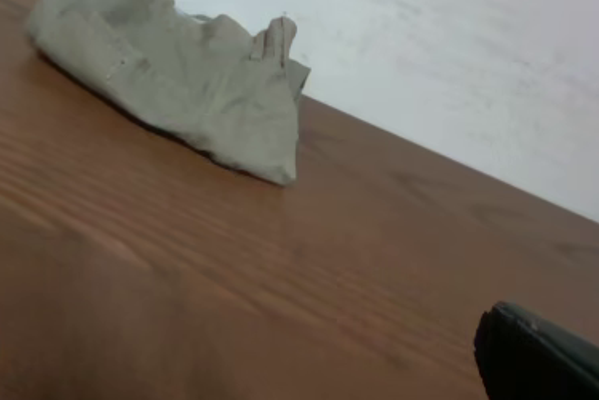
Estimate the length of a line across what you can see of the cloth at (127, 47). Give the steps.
Actual size ≈ 25.1 cm
Edge pixels: (30, 15), (296, 105)
Size in the image = √((296 - 30)² + (105 - 15)²) = 281 px
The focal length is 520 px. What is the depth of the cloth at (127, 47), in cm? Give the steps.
Depth = focal length × actual size / size in the image = 520 × 25.1 / 281 = 46.4 cm
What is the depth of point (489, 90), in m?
0.597
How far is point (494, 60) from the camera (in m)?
0.579
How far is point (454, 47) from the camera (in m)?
0.579
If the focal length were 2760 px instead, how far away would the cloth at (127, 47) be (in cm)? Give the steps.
Depth = focal length × actual size / size in the image = 2760 × 25.1 / 281 = 246.5 cm
